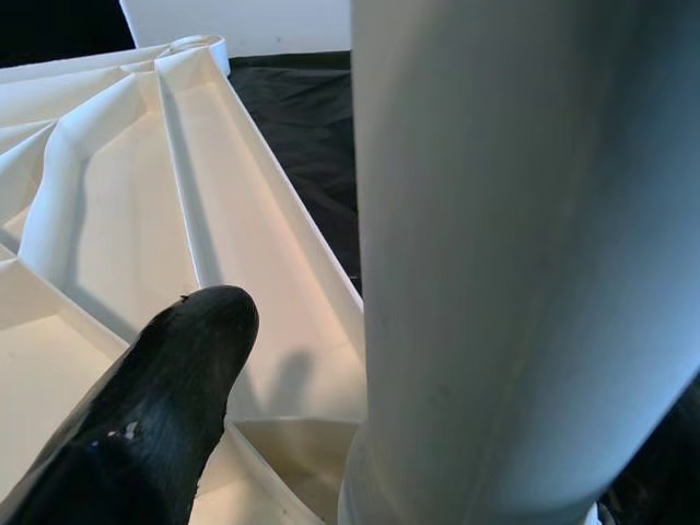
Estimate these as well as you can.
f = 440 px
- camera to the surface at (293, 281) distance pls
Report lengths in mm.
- 181 mm
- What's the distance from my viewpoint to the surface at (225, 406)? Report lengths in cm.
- 8.5 cm
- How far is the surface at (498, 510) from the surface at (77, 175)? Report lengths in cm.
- 28.0 cm
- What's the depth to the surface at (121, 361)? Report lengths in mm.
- 69 mm
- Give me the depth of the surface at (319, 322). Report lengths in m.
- 0.168 m
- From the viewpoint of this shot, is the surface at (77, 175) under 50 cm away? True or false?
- true
